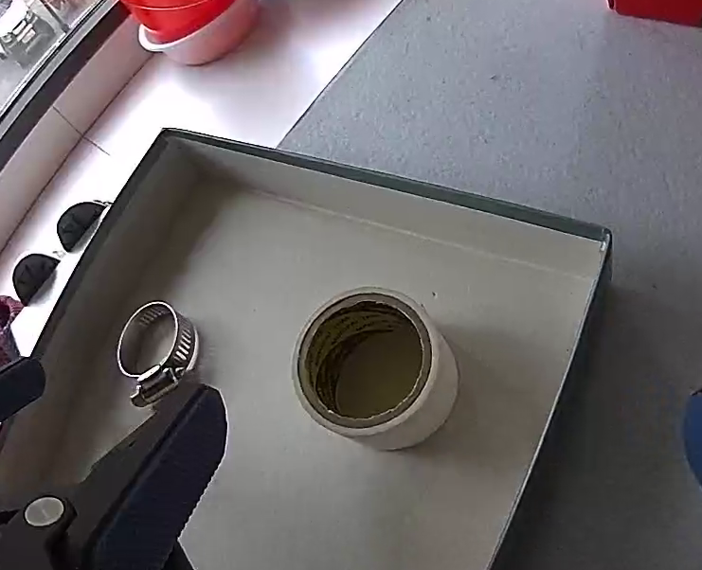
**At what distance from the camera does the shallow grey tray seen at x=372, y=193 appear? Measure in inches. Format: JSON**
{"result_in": 8}

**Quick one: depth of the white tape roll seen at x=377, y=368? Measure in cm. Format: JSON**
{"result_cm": 20}

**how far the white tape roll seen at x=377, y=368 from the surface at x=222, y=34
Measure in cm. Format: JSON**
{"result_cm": 119}

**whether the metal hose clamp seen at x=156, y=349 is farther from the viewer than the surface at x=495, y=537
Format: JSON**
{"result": true}

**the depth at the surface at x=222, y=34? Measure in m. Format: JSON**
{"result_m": 1.20}

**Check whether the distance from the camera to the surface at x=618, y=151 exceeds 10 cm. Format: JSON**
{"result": true}

